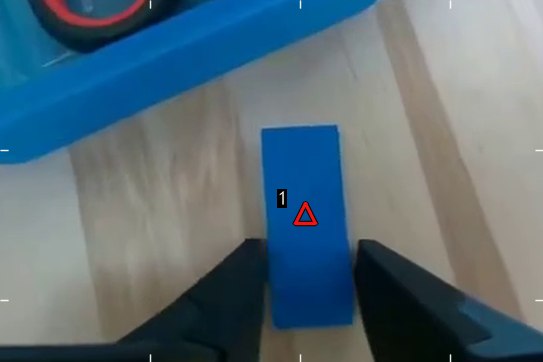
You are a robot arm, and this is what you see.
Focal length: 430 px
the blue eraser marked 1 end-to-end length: 4.8 centimeters
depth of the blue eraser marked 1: 10.2 centimeters
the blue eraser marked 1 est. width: 1.9 centimeters
